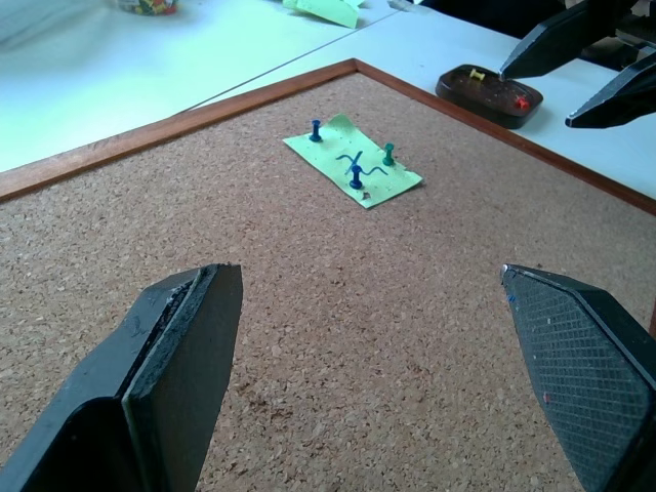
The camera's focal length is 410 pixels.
How much farther away does the tray at pixel (x=491, y=94) sit than the surface at (x=340, y=446), in inches? Format: JSON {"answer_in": 9.3}
Depth reading at the surface at (x=469, y=286), in inches? Format: JSON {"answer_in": 7.7}
Guess how far the surface at (x=384, y=298) is from the lens. Answer in inches. Format: JSON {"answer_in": 7.2}
How far does the surface at (x=576, y=341) lie from the point of view of this shot, in inches? Format: JSON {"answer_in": 2.9}
Which of the surface at (x=546, y=327) and the surface at (x=334, y=382) is at the greater distance from the camera? Format: JSON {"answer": "surface at (x=334, y=382)"}
How far from the tray at pixel (x=491, y=94) is the surface at (x=469, y=286), in inches? Format: JSON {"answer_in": 9.9}
What is the true 3D distance from the surface at (x=340, y=446) to the surface at (x=546, y=327), in inches? Format: JSON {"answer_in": 3.2}
camera to the surface at (x=506, y=87) distance pls
Answer in inches. Format: JSON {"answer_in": 15.3}
